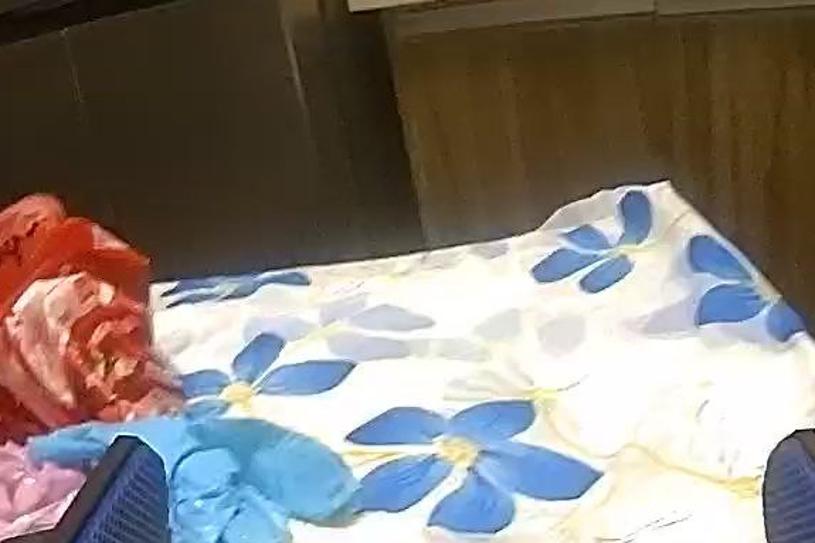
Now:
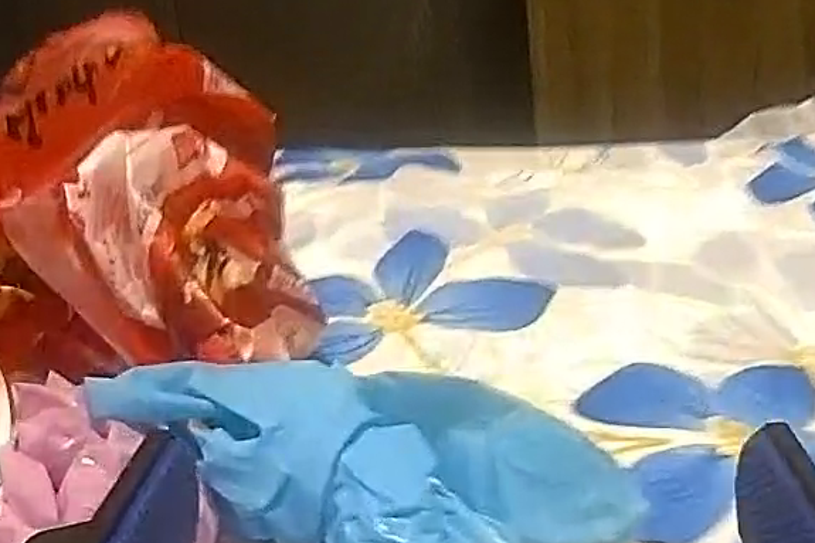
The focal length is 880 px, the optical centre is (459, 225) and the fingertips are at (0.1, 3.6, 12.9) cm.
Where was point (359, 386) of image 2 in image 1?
[191, 427]
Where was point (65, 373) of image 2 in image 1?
[16, 440]
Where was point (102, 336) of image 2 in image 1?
[38, 415]
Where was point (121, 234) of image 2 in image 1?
[45, 348]
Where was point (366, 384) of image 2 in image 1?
[196, 427]
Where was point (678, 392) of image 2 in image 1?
[423, 422]
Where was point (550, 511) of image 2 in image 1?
[309, 495]
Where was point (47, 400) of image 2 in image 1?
[5, 456]
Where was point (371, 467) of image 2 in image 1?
[194, 473]
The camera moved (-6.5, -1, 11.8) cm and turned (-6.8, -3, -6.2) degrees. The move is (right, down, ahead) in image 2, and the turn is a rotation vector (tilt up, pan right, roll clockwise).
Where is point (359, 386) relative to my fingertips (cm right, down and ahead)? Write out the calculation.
Match in image 1: (191, 427)
Lens distortion: too large to triangulate
Estimated depth: about 20.2 cm
Right of the camera = (x - centre x) * depth / focal length = (359 - 459) * 20.2 / 880 = -2.3 cm
Down from the camera = (y - centre y) * depth / focal length = (386 - 225) * 20.2 / 880 = 3.7 cm
Offset = (right, down, depth) - fingertips = (-2.3, 3.7, 20.2) - (0.1, 3.6, 12.9) = (-2.4, 0.1, 7.3) cm
Would the fingertips close on that exact spot? no
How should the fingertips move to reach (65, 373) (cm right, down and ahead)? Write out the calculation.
Match in image 1: (16, 440)
Lens distortion: too large to triangulate
Estimated depth: about 22.8 cm
Right of the camera: about -11.1 cm
Down from the camera: about 4.2 cm
Offset = (right, down, depth) - fingertips = (-11.1, 4.2, 22.8) - (0.1, 3.6, 12.9) = (-11.2, 0.6, 9.9) cm
Would the fingertips close on that exact spot? no
